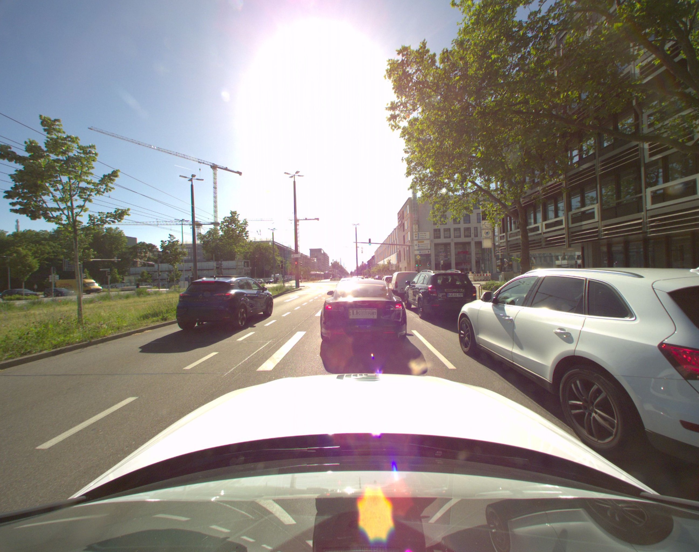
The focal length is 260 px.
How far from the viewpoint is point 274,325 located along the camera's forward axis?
822cm

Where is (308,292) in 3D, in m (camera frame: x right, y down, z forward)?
(-4.45, 1.67, 25.30)

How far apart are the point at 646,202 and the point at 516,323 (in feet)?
58.2

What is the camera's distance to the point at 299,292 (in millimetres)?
24063

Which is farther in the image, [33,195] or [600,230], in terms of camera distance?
[600,230]

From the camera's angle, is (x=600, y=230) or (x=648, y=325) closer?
(x=648, y=325)

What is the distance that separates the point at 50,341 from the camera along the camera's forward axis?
5.93 metres

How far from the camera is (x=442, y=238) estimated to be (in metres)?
66.8

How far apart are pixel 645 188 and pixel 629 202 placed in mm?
2086

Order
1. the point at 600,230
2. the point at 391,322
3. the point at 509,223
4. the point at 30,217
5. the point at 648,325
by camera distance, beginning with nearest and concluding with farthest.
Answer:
the point at 648,325, the point at 391,322, the point at 30,217, the point at 600,230, the point at 509,223

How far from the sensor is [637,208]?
15444mm

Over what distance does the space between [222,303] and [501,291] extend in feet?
21.6

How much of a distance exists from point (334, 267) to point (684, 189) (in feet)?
214

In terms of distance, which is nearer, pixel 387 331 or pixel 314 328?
pixel 387 331

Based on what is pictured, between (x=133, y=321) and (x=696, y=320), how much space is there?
452 inches

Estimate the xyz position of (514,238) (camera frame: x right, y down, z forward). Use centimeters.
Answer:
(1666, -366, 2716)

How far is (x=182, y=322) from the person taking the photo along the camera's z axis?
6.90m

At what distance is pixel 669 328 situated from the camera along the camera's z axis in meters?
1.88

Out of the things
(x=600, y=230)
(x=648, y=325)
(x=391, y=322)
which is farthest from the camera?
(x=600, y=230)

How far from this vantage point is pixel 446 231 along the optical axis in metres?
67.0

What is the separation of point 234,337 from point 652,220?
2188 cm

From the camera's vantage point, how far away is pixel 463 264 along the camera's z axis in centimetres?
7201

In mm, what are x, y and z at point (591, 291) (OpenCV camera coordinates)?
(2339, 166, 2580)
